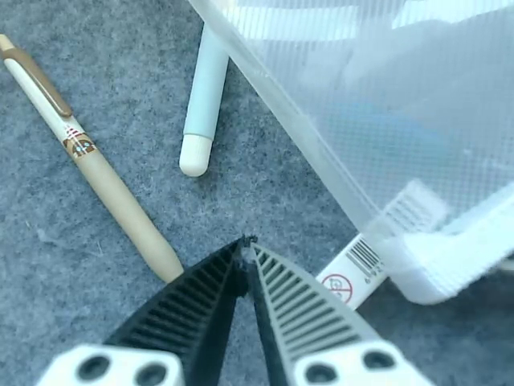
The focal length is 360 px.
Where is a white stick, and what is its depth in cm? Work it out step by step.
Pixel: (205, 96)
Opposite edges: (190, 176), (216, 40)
Size in pixels = √((216 − 190)² + (176 − 40)²) = 138 px
True size ≈ 5.4 cm
Depth = focal length × true size / size in pixels = 360 × 5.4 / 138 = 14.1 cm
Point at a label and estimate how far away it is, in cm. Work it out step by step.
Pixel: (361, 265)
Opposite edges: (337, 255), (372, 290)
Size in pixels = √((372 − 337)² + (290 − 255)²) = 49 px
True size ≈ 1.5 cm
Depth = focal length × true size / size in pixels = 360 × 1.5 / 49 = 11.0 cm
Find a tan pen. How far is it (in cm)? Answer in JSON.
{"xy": [89, 160], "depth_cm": 14.0}
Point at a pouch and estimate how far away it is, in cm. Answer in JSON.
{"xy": [361, 104], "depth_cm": 12.9}
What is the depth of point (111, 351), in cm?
7.4
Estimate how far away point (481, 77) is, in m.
0.126
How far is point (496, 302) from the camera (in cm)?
12.0
